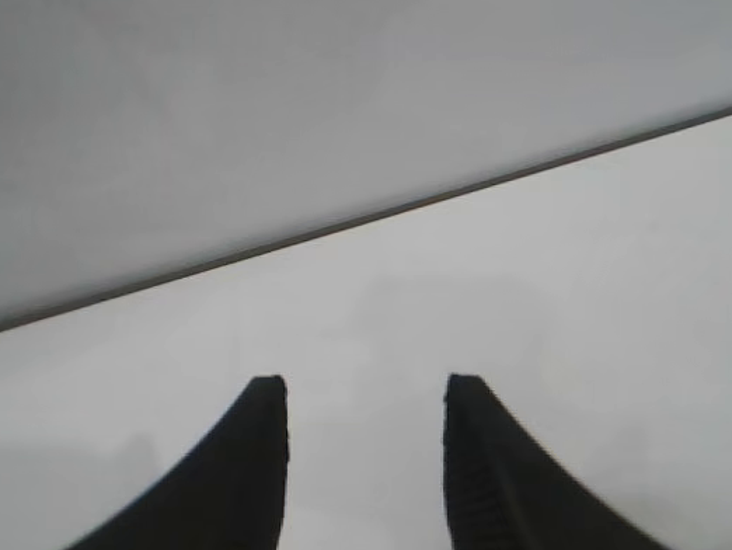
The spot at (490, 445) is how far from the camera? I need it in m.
~0.097 m

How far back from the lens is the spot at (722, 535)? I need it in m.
~0.324 m

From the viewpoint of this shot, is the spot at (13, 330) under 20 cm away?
no

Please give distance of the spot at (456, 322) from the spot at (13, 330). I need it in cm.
~18.3 cm

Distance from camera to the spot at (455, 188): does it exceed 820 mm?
no

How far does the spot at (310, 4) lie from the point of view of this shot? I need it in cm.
~20.5 cm

